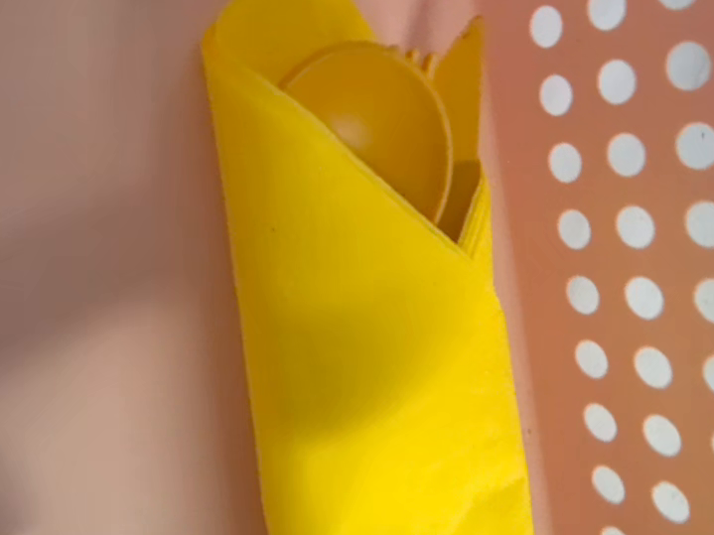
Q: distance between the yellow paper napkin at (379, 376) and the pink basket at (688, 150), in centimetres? About 7.4 centimetres.
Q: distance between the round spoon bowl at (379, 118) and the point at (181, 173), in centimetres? About 3.8 centimetres.
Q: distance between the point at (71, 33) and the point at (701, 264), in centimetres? About 12.5 centimetres.
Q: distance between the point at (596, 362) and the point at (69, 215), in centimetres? About 11.7 centimetres.
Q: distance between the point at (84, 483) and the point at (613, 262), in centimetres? About 11.3 centimetres.
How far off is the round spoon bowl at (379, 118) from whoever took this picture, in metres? About 0.122 metres.
